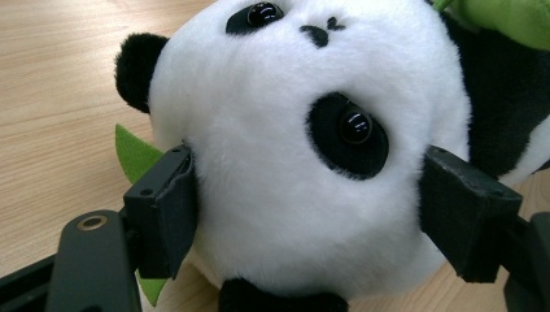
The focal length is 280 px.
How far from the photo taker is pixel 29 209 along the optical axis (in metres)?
0.127

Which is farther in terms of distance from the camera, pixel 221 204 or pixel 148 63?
pixel 148 63

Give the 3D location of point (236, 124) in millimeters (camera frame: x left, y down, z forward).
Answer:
(11, -9, 82)

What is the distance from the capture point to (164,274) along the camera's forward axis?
0.226ft

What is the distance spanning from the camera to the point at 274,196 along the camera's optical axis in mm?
75

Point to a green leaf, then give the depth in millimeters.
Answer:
[132, 152], 120 millimeters

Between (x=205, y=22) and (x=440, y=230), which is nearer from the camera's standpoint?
(x=440, y=230)

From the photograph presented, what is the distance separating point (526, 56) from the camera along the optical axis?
9.6 centimetres

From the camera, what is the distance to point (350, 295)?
3.10 inches

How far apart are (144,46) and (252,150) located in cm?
6.6

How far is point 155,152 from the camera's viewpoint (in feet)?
0.353

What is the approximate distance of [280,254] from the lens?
2.84 inches

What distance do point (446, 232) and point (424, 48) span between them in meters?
0.054

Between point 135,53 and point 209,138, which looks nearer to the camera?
point 209,138

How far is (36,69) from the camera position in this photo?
17.2 centimetres

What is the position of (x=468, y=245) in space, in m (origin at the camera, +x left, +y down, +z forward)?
(-0.044, 0.020, 0.063)

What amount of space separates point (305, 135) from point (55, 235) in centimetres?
12.3
